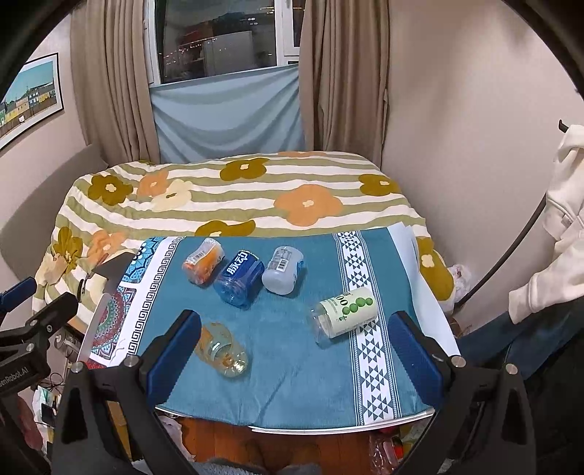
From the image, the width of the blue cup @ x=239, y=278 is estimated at 6.7 cm.
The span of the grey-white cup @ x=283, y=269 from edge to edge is 5.8 cm.
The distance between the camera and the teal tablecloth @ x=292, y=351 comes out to 34.1 cm.
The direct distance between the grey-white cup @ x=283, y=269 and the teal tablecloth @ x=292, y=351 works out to 14.0 cm.
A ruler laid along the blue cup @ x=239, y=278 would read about 10.6 cm.
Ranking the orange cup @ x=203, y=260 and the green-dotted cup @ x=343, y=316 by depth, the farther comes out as the orange cup.
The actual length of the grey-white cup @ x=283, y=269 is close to 9.2 cm.
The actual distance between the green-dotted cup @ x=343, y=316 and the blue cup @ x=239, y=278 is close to 18.4 cm.
